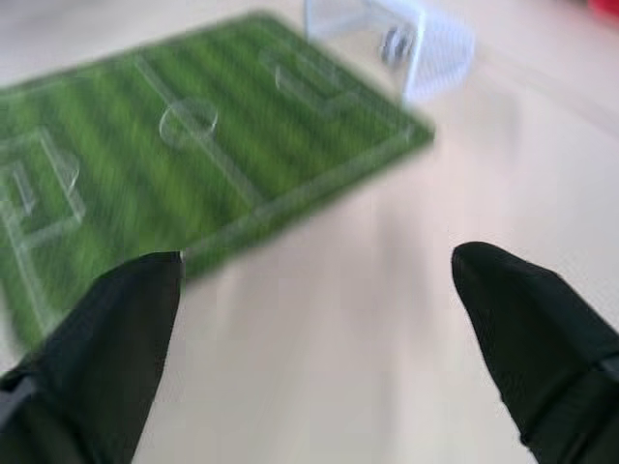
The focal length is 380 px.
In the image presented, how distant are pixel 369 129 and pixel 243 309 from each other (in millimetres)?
138

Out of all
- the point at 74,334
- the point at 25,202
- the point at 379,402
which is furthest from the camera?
the point at 25,202

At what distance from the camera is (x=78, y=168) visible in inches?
7.91

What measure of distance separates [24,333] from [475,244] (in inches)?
6.46

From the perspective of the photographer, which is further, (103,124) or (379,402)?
(103,124)

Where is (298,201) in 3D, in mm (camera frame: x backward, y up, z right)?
(-197, 16, -3)

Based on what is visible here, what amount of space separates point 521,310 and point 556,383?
0.013 m

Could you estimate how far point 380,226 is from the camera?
190mm

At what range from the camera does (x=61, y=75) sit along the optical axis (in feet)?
0.846

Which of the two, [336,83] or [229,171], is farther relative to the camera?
[336,83]

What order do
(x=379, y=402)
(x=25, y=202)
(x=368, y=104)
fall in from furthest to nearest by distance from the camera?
(x=368, y=104) → (x=25, y=202) → (x=379, y=402)

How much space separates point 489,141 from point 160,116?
203 mm

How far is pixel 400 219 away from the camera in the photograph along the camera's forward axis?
19.3 cm

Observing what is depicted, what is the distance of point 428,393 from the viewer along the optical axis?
5.57 inches

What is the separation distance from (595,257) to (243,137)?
193mm

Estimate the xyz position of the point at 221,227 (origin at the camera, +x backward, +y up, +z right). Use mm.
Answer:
(-183, 2, -40)

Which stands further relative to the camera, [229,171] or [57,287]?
[229,171]

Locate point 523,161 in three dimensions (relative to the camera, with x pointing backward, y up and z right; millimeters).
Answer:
(-223, 41, 129)

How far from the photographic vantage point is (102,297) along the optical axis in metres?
0.071

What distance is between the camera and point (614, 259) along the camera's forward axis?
182 mm

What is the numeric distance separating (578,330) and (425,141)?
0.185 meters

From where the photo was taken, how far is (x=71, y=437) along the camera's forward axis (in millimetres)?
56

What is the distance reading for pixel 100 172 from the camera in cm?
19.9
